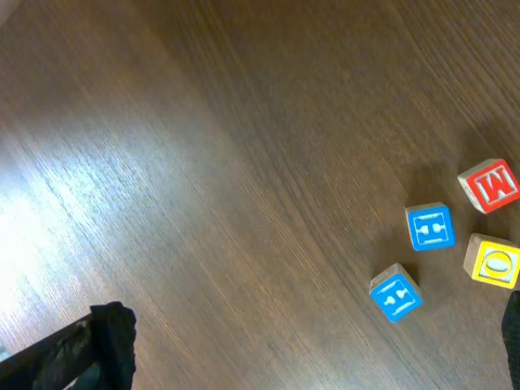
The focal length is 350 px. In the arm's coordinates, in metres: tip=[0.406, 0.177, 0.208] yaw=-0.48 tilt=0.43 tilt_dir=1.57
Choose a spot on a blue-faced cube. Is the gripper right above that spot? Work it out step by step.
Blue-faced cube: at (429, 220)
Where the gripper would land: (358, 217)
Gap right in the picture ≈ 0.055 m
Gap up in the picture ≈ 0.004 m
Picture right, in the arm's axes = (cos(yaw), sin(yaw)) = (cos(-0.48), sin(-0.48)) = (0.887, -0.462)
Picture up, in the arm's axes = (-sin(yaw), cos(yaw)) = (0.462, 0.887)
Move = gap right × picture right + gap up × picture up = 0.055 × (0.887, -0.462) + 0.004 × (0.462, 0.887) = (0.051, -0.022) m
Target = tip + move = (0.406, 0.177) + (0.051, -0.022) = (0.457, 0.155) m
Distance to move = √(0.051² + (-0.022)²) = 0.056 m
Lined up (within 0.02 m)? 0.056 ≥ 0.02, so no
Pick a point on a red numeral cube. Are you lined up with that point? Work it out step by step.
Red numeral cube: at (489, 183)
Where the gripper would land: (358, 217)
Gap right in the picture ≈ 0.094 m
Gap up in the picture ≈ 0.032 m
Picture right, in the arm's axes = (cos(yaw), sin(yaw)) = (cos(-0.48), sin(-0.48)) = (0.887, -0.462)
Picture up, in the arm's axes = (-sin(yaw), cos(yaw)) = (0.462, 0.887)
Move = gap right × picture right + gap up × picture up = 0.094 × (0.887, -0.462) + 0.032 × (0.462, 0.887) = (0.098, -0.015) m
Target = tip + move = (0.406, 0.177) + (0.098, -0.015) = (0.504, 0.162) m
Distance to move = √(0.098² + (-0.015)²) = 0.099 m
Lined up (within 0.02 m)? 0.099 ≥ 0.02, so no
